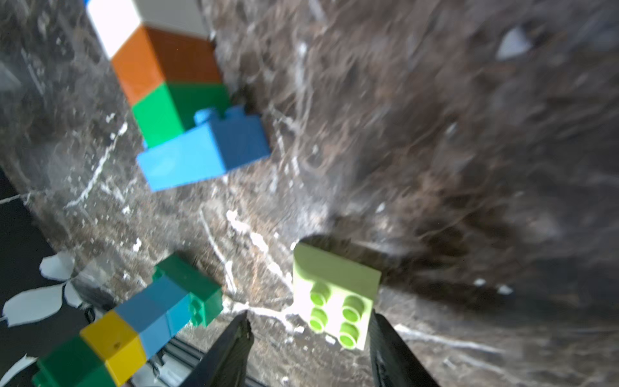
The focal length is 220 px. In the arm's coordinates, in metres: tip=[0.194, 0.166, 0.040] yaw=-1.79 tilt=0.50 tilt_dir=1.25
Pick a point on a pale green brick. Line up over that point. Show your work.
Pale green brick: pixel (335, 279)
Going straight down, the gripper lands at: (319, 302)
Error right in the picture ≈ 0.005 m
Error up in the picture ≈ 0.009 m
Picture right, in the arm's axes = (cos(yaw), sin(yaw)) = (cos(-1.79), sin(-1.79)) = (-0.217, -0.976)
Picture up, in the arm's axes = (-sin(yaw), cos(yaw)) = (0.976, -0.217)
Move = error right × picture right + error up × picture up = 0.005 × (-0.217, -0.976) + 0.009 × (0.976, -0.217) = (0.008, -0.007) m
New position = tip + move = (0.194, 0.166) + (0.008, -0.007) = (0.202, 0.159) m
Length of the move = √(0.008² + (-0.007)²) = 0.011 m
Already lined up (within 0.02 m)? 0.011 < 0.02, so yes
